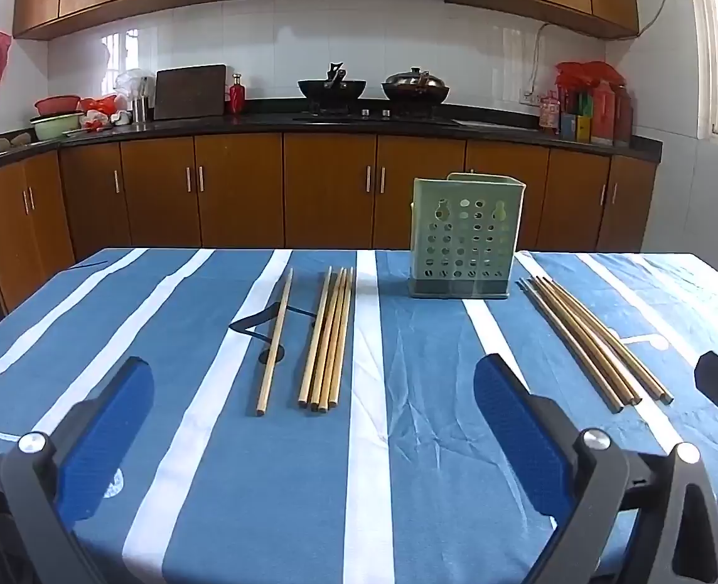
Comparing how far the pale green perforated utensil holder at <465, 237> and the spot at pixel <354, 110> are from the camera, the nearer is the pale green perforated utensil holder at <465, 237>.
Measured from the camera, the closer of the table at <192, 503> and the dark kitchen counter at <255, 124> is the table.
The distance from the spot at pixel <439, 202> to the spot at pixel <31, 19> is 2453 millimeters.
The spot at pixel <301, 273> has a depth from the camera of 528 millimeters.
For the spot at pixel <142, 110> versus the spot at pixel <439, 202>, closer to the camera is the spot at pixel <439, 202>.
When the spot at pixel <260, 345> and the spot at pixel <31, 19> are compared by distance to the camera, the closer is the spot at pixel <260, 345>.
